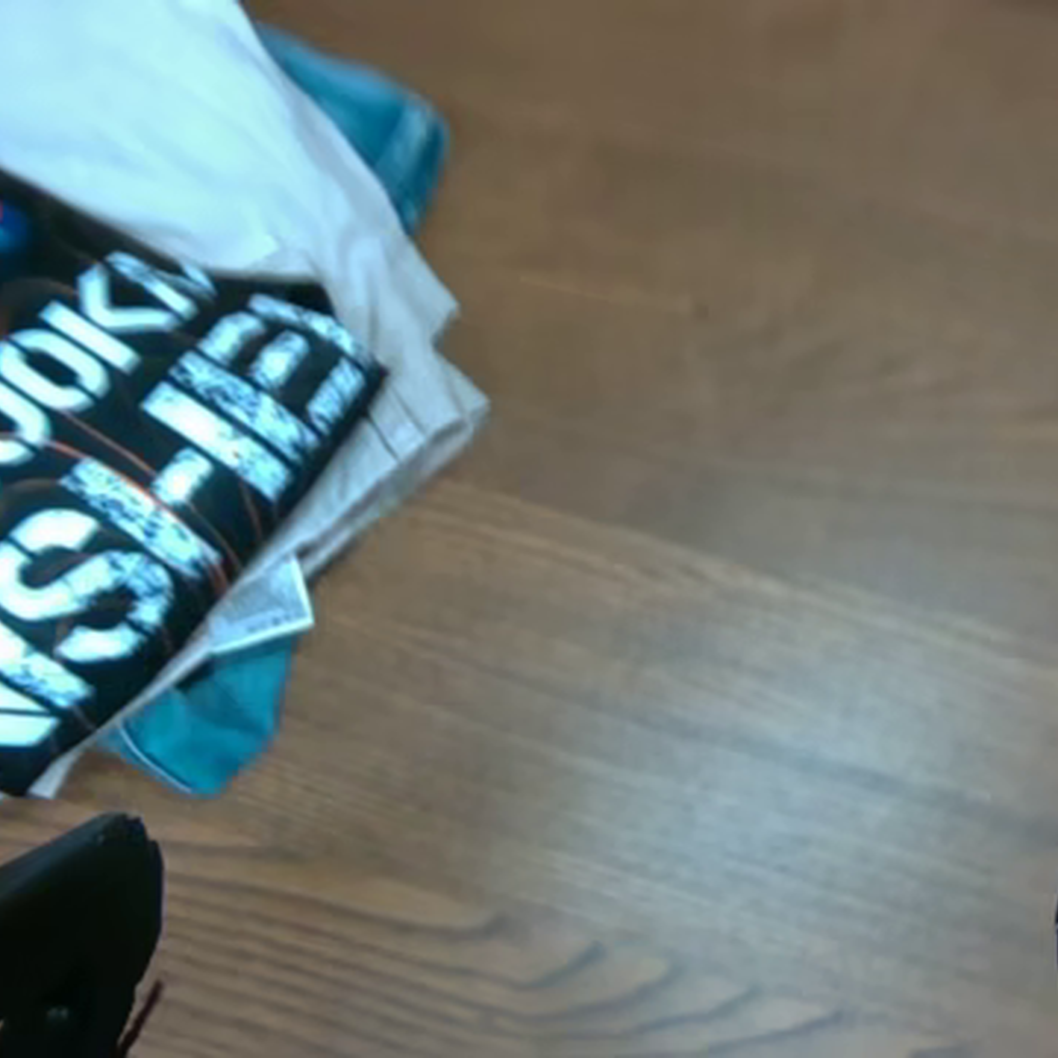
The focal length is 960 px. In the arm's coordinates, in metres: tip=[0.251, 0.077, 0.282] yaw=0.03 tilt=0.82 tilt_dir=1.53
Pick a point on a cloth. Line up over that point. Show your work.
Cloth: at (148, 116)
Spot straight below the gripper: (553, 885)
Error right in the image ≈ -0.162 m
Error up in the image ≈ 0.269 m
Image right, in the arm's axes = (cos(yaw), sin(yaw)) = (cos(0.03), sin(0.03)) = (1.000, 0.030)
Image up, in the arm's axes = (-sin(yaw), cos(yaw)) = (-0.030, 1.000)
Move = error right × image right + error up × image up = -0.162 × (1.000, 0.030) + 0.269 × (-0.030, 1.000) = (-0.170, 0.264) m
New position = tip + move = (0.251, 0.077) + (-0.170, 0.264) = (0.081, 0.341) m
Length of the move = √((-0.170)² + 0.264²) = 0.314 m
Already lined up (within 0.02 m)? 0.314 ≥ 0.02, so no
